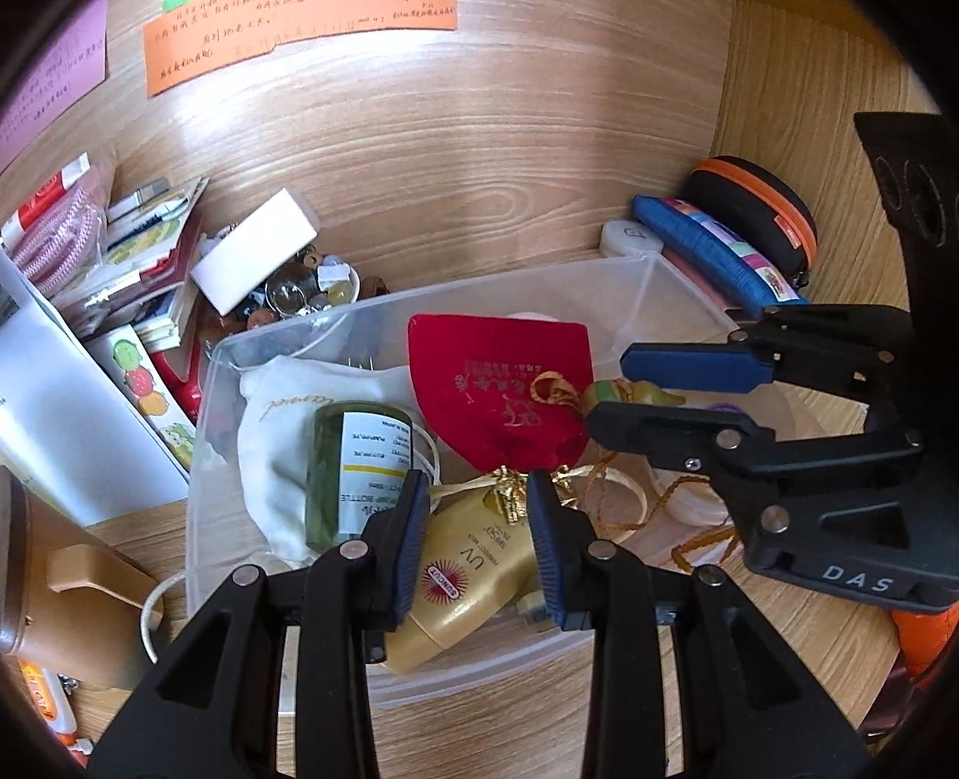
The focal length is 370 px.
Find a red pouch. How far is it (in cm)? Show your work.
Pixel: (474, 369)
Edge pixels: (498, 467), (501, 318)
Size in pixels = sqrt((501 - 498)**2 + (467 - 318)**2) = 149 px
Physical size ~ 6.0 cm
Depth = focal length * physical size / size in pixels = 370 * 6.0 / 149 = 14.9 cm
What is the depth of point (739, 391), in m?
0.112
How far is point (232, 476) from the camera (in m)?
0.126
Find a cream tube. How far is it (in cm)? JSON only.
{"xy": [478, 558], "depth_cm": 13.4}
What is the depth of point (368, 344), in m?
0.183
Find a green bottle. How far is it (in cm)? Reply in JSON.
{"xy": [361, 461], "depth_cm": 11.4}
